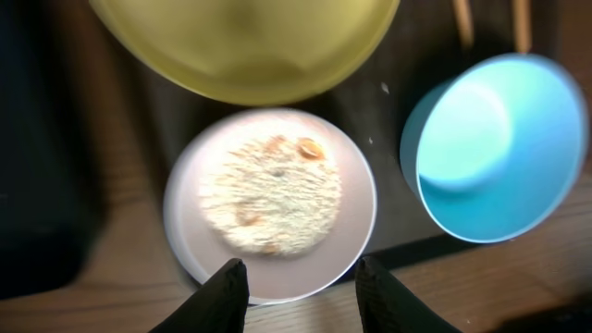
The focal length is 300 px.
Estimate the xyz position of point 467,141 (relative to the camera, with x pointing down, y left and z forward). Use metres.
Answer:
(-0.020, -0.132, 0.233)

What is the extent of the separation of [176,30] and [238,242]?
14.3cm

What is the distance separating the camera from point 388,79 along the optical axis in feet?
0.706

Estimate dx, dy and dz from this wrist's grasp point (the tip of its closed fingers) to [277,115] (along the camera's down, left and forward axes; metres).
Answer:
(-0.063, 0.010, 0.073)

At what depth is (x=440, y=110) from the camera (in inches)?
8.70

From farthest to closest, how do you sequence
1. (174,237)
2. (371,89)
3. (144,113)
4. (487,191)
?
(487,191) > (371,89) > (144,113) > (174,237)

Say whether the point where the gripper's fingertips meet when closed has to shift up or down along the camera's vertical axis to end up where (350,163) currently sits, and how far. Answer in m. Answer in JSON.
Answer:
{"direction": "up", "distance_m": 0.036}

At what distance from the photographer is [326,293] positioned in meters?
0.246

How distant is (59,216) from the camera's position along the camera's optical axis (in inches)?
7.82

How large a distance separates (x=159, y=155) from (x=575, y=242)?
0.370 metres

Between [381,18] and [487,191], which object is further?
[487,191]

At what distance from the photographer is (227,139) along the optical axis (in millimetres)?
169

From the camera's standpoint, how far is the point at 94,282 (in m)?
0.214

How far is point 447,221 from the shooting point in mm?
208

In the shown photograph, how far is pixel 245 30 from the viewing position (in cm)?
19.1

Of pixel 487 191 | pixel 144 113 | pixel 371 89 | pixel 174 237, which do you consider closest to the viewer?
pixel 174 237

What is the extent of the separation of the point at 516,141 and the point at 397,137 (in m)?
0.096

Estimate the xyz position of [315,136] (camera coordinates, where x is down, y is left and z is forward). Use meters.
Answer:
(-0.019, -0.011, 0.189)

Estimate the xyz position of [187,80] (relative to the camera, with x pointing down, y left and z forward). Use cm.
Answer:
(-5.2, 6.7, 18.0)

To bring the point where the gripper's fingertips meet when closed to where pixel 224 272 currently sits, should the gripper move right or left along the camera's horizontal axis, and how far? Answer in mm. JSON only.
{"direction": "left", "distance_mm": 19}

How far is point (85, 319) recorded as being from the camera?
0.219 meters

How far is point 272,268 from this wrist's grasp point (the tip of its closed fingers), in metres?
0.123

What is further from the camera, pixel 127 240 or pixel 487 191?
pixel 487 191

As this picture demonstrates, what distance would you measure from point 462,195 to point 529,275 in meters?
0.122

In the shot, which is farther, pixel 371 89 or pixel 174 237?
pixel 371 89

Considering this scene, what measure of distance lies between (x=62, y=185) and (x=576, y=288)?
45.1cm

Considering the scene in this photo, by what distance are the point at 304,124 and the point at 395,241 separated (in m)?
0.133
